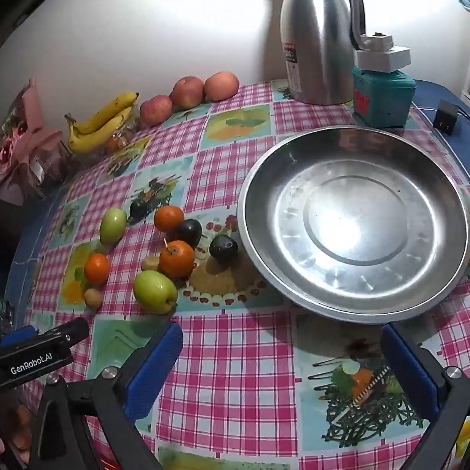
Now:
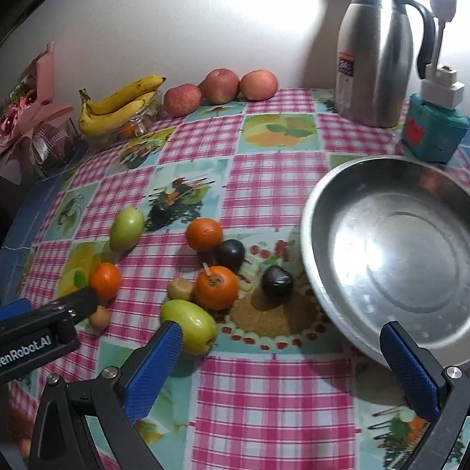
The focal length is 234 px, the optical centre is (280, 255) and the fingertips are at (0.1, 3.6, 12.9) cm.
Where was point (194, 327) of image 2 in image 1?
[156, 288]
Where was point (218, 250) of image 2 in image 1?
[179, 229]
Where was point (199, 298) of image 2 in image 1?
[163, 268]
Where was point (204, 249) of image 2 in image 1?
[168, 230]
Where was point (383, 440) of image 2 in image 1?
[324, 392]
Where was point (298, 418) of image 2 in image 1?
[243, 366]
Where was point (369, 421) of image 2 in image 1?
[309, 371]
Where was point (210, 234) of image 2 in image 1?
[171, 217]
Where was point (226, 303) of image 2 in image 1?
[184, 270]
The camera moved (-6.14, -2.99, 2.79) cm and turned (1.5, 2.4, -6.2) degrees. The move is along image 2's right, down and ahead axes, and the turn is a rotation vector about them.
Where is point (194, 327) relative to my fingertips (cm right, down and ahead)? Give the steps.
Match in image 1: (156, 288)
Lens distortion: too large to triangulate
Depth by eye ≈ 15.5 cm
Right of the camera ≈ -6.2 cm
Down from the camera ≈ 5.1 cm
Offset = (right, down, depth) - fingertips = (-6.2, 5.1, 15.5) - (0.1, 3.6, 12.9) = (-6.3, 1.5, 2.6) cm
Between the fingers? no
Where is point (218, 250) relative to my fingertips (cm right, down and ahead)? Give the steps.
Match in image 1: (179, 229)
Lens distortion: too large to triangulate
Depth by eye ≈ 20.2 cm
Right of the camera ≈ -5.5 cm
Down from the camera ≈ -0.4 cm
Offset = (right, down, depth) - fingertips = (-5.5, -0.4, 20.2) - (0.1, 3.6, 12.9) = (-5.6, -4.0, 7.3) cm
Between the fingers? no
